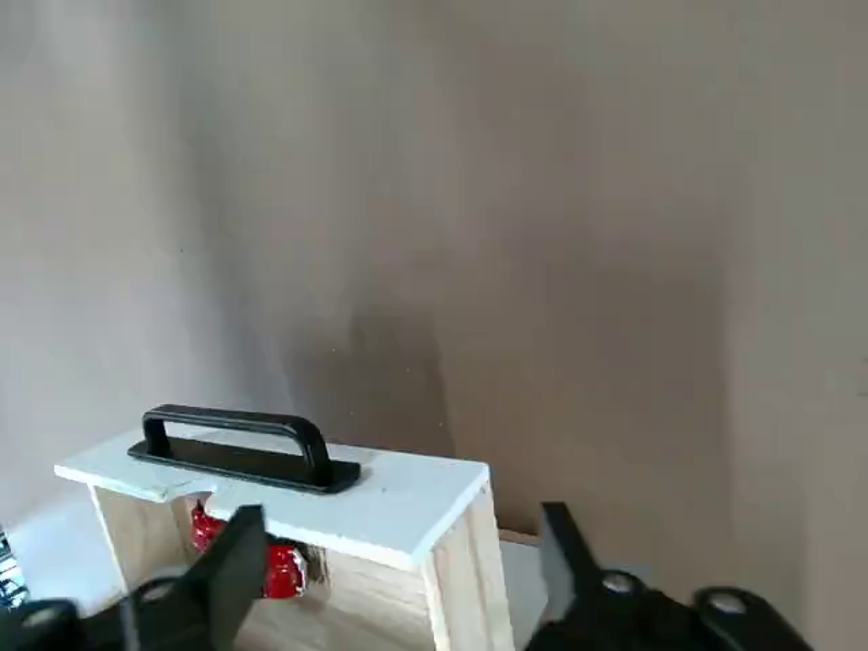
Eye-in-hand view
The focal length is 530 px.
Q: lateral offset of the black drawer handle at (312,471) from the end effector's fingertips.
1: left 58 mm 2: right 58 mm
1
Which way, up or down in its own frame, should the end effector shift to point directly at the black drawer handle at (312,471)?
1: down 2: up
1
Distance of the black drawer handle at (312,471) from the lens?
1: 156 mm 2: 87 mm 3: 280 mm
3
